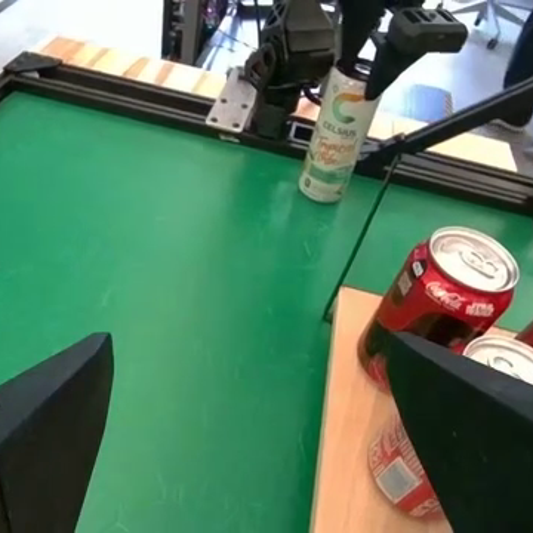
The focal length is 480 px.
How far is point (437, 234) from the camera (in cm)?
30.5
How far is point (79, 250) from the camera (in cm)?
48.4
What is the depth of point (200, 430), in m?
0.373
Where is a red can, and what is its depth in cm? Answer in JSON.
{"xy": [444, 302], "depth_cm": 28.7}
